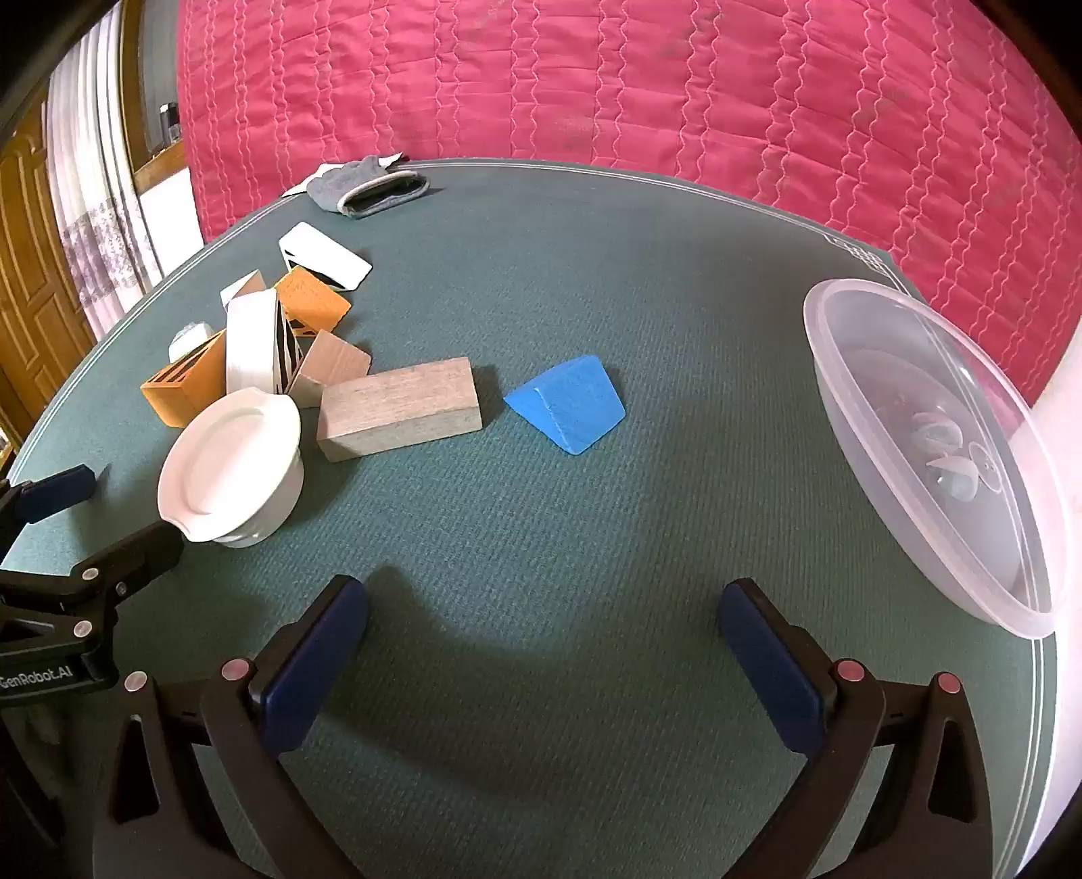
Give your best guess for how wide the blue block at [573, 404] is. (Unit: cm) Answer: 3.2 centimetres
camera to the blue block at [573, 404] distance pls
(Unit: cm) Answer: 14.2 centimetres
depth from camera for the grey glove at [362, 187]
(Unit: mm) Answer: 272 millimetres
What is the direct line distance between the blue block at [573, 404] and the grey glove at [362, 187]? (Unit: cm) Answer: 29.3 centimetres
